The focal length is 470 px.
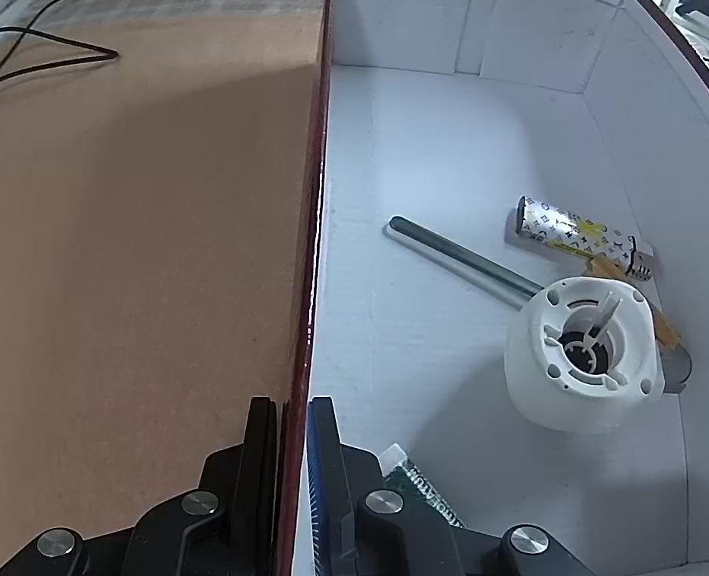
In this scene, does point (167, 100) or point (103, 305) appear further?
point (167, 100)

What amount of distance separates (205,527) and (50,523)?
135 millimetres

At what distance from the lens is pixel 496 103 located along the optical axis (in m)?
0.279

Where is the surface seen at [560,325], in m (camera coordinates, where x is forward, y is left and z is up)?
(0.157, -0.074, -0.013)

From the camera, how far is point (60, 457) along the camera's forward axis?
0.159m

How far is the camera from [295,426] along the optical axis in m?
0.092

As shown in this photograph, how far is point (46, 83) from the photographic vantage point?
275mm

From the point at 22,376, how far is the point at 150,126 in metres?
0.162

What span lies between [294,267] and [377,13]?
0.170 meters

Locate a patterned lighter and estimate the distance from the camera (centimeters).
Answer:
(579, 238), 21.8 centimeters

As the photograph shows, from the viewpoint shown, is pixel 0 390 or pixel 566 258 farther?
pixel 566 258

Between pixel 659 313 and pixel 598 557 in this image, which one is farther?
pixel 659 313

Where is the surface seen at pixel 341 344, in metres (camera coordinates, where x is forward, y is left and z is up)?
(0.194, 0.005, -0.023)

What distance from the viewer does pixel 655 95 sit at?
210 millimetres

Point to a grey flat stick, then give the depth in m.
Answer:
(461, 257), 0.217 m

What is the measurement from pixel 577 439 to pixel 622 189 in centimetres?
16.1

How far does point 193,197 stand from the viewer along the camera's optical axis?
22.6 cm

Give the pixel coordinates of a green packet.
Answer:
(423, 486)

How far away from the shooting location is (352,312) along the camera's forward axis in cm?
20.2

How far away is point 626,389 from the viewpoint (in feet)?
0.462
